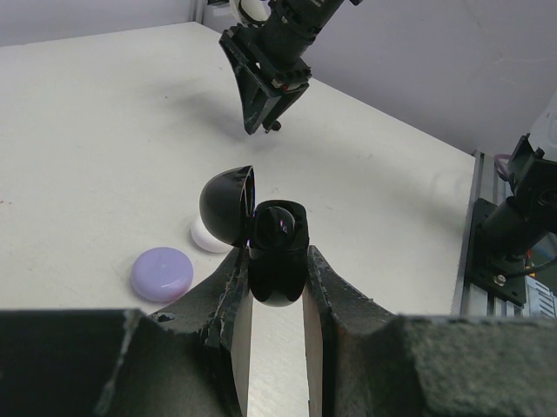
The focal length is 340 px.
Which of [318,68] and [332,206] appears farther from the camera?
[318,68]

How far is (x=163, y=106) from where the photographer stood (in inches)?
19.46

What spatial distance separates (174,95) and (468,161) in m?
0.536

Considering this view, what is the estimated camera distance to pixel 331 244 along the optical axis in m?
0.378

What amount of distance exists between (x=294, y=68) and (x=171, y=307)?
15.52 inches

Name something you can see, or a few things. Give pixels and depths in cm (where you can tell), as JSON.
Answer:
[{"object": "purple disc", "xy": [161, 274], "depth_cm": 27.4}, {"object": "black charging case", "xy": [278, 233], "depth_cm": 10.9}, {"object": "white disc", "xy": [205, 237]}]

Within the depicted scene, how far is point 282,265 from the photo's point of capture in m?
0.110

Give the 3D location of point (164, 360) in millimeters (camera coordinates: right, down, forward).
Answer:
(-16, 21, 47)

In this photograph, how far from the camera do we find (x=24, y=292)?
254 millimetres

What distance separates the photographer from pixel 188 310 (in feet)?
0.255

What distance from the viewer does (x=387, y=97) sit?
2.379 feet

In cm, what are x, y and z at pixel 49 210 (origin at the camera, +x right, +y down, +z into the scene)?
(-21.3, -0.1, 31.3)

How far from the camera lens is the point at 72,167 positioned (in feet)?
1.181

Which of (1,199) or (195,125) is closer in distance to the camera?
(1,199)

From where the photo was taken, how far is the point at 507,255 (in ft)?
1.413

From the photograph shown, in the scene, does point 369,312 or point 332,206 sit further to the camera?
point 332,206

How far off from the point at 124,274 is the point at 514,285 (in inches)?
16.87

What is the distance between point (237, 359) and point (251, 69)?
38.1cm
